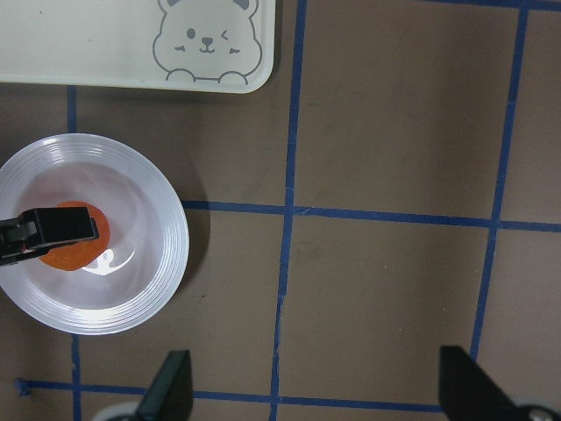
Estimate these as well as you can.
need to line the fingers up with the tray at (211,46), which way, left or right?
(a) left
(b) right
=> (a) left
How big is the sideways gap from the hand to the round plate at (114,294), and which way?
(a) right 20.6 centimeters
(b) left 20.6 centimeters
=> (b) left 20.6 centimeters
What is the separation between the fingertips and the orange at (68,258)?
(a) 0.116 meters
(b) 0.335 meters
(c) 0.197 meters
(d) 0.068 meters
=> (b) 0.335 meters
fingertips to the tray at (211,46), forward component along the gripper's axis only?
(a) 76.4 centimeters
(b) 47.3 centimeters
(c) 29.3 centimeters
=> (c) 29.3 centimeters
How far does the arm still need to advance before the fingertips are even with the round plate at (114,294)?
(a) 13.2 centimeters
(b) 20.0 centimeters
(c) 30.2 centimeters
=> (c) 30.2 centimeters
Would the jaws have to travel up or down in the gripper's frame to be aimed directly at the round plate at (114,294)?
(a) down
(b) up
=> (a) down
